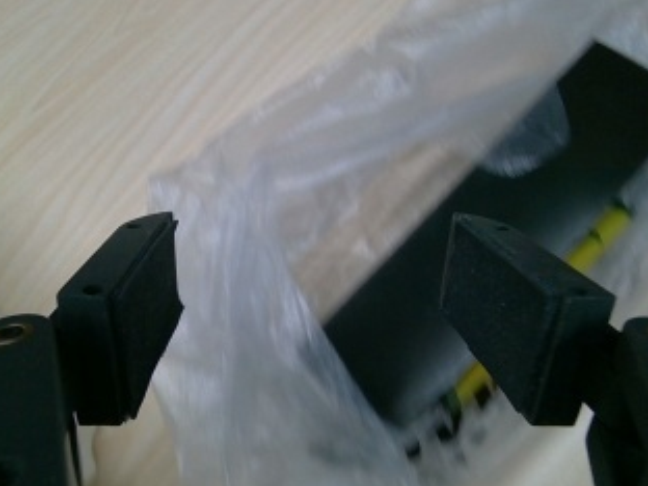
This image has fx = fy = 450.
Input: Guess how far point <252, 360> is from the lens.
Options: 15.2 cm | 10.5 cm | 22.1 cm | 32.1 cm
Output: 22.1 cm
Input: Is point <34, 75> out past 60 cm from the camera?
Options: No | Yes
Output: No
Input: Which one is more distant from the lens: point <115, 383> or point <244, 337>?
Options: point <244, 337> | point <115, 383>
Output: point <244, 337>
